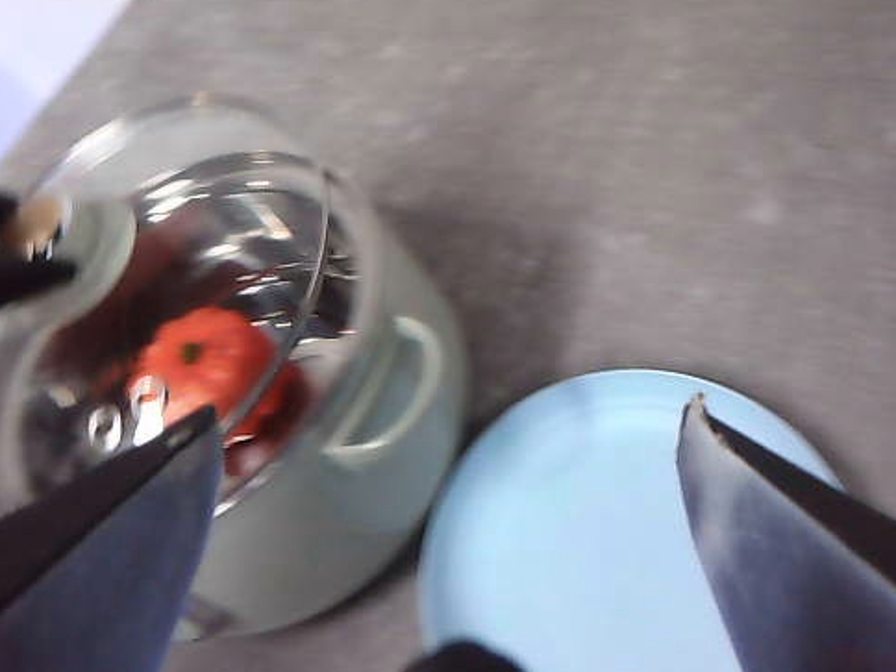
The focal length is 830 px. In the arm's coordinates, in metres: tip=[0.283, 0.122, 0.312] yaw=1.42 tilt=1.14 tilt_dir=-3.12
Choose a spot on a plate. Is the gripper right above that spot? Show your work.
Plate: at (585, 548)
Going straight down, the gripper lands: below the image
Error right in the image ≈ -0.029 m
Error up in the image ≈ 0.105 m
Image right, in the arm's axes = (cos(yaw), sin(yaw)) = (cos(1.42), sin(1.42)) = (0.150, 0.989)
Image up, in the arm's axes = (-sin(yaw), cos(yaw)) = (-0.989, 0.150)
Move = error right * image right + error up * image up = -0.029 * (0.150, 0.989) + 0.105 * (-0.989, 0.150) = (-0.108, -0.013) m
Goal = tip + move = (0.283, 0.122) + (-0.108, -0.013) = (0.175, 0.109) m
Distance to move = sqrt((-0.108)^2 + (-0.013)^2) = 0.109 m
Lined up (within 0.02 m)? 0.109 >= 0.02, so no
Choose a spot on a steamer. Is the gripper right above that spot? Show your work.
Steamer: at (384, 434)
Going straight down, the gripper lands: below the image
Error right in the image ≈ -0.089 m
Error up in the image ≈ 0.113 m
Image right, in the arm's axes = (cos(yaw), sin(yaw)) = (cos(1.42), sin(1.42)) = (0.150, 0.989)
Image up, in the arm's axes = (-sin(yaw), cos(yaw)) = (-0.989, 0.150)
Move = error right * image right + error up * image up = -0.089 * (0.150, 0.989) + 0.113 * (-0.989, 0.150) = (-0.125, -0.071) m
Goal = tip + move = (0.283, 0.122) + (-0.125, -0.071) = (0.158, 0.051) m
Distance to move = sqrt((-0.125)^2 + (-0.071)^2) = 0.144 m
Lined up (within 0.02 m)? 0.144 >= 0.02, so no
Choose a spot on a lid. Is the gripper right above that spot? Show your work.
Lid: at (123, 308)
Going straight down, the gripper lands: below the image
Error right in the image ≈ -0.269 m
Error up in the image ≈ 0.241 m
Image right, in the arm's axes = (cos(yaw), sin(yaw)) = (cos(1.42), sin(1.42)) = (0.150, 0.989)
Image up, in the arm's axes = (-sin(yaw), cos(yaw)) = (-0.989, 0.150)
Move = error right * image right + error up * image up = -0.269 * (0.150, 0.989) + 0.241 * (-0.989, 0.150) = (-0.279, -0.230) m
Goal = tip + move = (0.283, 0.122) + (-0.279, -0.230) = (0.004, -0.108) m
Distance to move = sqrt((-0.279)^2 + (-0.230)^2) = 0.362 m
Lined up (within 0.02 m)? 0.362 >= 0.02, so no
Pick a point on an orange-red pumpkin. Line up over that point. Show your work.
Orange-red pumpkin: at (206, 363)
Going straight down, the gripper lands: below the image
Error right in the image ≈ -0.201 m
Error up in the image ≈ 0.186 m
Image right, in the arm's axes = (cos(yaw), sin(yaw)) = (cos(1.42), sin(1.42)) = (0.150, 0.989)
Image up, in the arm's axes = (-sin(yaw), cos(yaw)) = (-0.989, 0.150)
Move = error right * image right + error up * image up = -0.201 * (0.150, 0.989) + 0.186 * (-0.989, 0.150) = (-0.214, -0.171) m
Goal = tip + move = (0.283, 0.122) + (-0.214, -0.171) = (0.069, -0.049) m
Distance to move = sqrt((-0.214)^2 + (-0.171)^2) = 0.274 m
Already lined up (within 0.02 m)? 0.274 >= 0.02, so no
